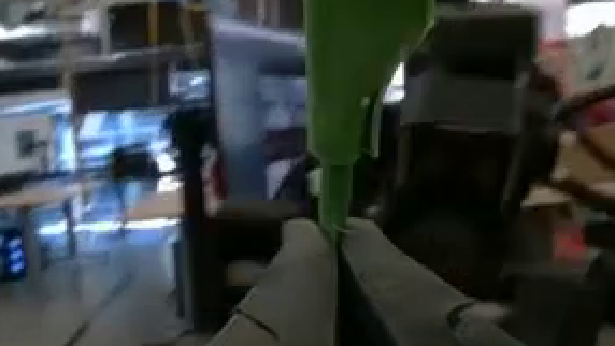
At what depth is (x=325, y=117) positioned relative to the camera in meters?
0.09

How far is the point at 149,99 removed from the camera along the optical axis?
524.5 centimetres

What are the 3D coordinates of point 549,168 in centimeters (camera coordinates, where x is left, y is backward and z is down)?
(-9.1, -27.1, -0.2)

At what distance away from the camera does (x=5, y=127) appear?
5066 mm

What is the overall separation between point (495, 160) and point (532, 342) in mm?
68

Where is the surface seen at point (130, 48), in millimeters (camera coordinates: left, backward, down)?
(1359, -5228, -954)

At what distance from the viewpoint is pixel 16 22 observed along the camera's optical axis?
16.735 feet

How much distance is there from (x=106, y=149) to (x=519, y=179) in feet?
17.01

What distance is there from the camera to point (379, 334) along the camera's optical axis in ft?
0.25

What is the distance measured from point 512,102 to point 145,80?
518.9 cm

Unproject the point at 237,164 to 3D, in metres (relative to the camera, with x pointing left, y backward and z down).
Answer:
(0.114, -1.124, -0.015)

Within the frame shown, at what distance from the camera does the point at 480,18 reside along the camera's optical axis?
12.30 inches

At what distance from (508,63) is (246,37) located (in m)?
0.88

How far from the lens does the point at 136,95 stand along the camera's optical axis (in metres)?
5.23

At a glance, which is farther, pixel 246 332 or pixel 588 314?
pixel 588 314

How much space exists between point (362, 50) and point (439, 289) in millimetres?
30

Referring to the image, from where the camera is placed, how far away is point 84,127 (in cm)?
517.1

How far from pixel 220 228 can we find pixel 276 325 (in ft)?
0.66

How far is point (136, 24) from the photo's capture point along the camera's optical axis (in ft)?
17.17
